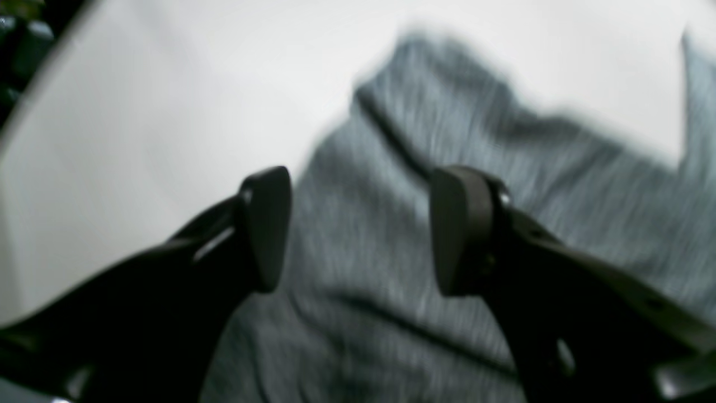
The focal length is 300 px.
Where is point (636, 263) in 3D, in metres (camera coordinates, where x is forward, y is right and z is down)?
(0.187, 0.169, 0.036)

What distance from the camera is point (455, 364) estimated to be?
0.160 metres

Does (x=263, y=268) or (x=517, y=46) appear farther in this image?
(x=517, y=46)

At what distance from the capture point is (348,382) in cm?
15.5

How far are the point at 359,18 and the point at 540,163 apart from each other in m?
0.167

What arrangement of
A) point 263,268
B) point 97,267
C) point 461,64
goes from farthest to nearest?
point 461,64 > point 97,267 > point 263,268

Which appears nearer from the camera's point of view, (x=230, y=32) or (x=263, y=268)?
(x=263, y=268)

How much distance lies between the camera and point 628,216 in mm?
195

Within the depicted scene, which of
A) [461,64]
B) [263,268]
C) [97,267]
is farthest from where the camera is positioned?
[461,64]

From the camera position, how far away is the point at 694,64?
239 mm

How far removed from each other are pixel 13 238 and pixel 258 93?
159mm

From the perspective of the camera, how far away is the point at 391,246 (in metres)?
0.178

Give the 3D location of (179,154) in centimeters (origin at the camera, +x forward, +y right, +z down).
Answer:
(18.6, -11.4, -3.1)

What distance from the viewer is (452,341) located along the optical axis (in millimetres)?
163

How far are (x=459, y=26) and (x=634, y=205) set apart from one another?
175mm

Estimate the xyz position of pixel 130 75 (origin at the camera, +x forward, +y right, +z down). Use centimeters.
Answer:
(20.0, -15.6, -8.6)

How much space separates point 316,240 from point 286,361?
0.212ft

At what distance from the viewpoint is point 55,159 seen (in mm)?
179

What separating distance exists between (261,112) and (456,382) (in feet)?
0.641

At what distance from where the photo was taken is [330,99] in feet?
0.674

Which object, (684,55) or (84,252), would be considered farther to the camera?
(684,55)

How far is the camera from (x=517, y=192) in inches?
7.73

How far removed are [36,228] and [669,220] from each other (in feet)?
1.255
